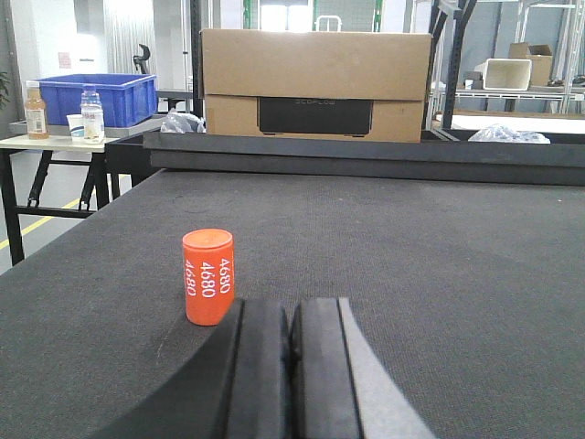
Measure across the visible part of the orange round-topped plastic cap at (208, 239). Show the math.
Actual size ≈ 4.5 cm
Opposite edges: (183, 239), (232, 239)
Apparent size = 232 - 183 = 49 px
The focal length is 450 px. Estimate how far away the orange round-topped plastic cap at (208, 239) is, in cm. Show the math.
Depth = focal length · actual size / apparent size = 450 · 4.5 / 49 = 41.3 cm
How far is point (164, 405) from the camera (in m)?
0.074
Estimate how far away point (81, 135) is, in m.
1.515
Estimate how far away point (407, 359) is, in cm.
37.5
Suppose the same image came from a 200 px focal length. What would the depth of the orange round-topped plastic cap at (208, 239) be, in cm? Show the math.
Depth = focal length · actual size / apparent size = 200 · 4.5 / 49 = 18.4 cm
